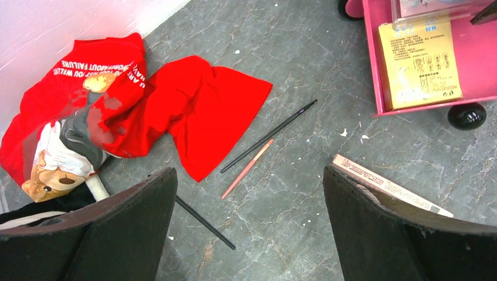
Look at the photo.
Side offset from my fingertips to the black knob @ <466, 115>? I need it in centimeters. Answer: Right: 21 cm.
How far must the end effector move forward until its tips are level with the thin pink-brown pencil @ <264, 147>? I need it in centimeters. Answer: 13 cm.
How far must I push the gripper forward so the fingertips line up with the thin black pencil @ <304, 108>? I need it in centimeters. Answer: 17 cm.
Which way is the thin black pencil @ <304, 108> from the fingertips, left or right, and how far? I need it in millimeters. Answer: Right: 73 mm.
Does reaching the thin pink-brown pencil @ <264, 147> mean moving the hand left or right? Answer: Right.
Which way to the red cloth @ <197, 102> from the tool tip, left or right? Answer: Left.
